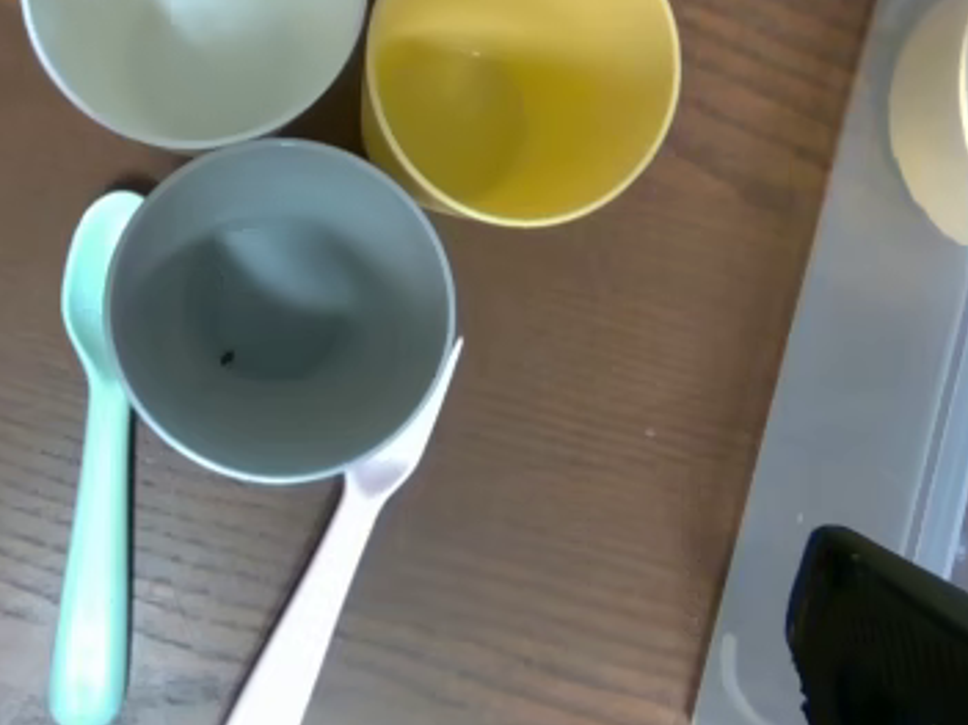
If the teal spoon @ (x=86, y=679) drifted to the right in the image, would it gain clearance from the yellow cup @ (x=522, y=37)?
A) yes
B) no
B) no
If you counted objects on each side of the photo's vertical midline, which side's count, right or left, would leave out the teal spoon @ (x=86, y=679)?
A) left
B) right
B) right
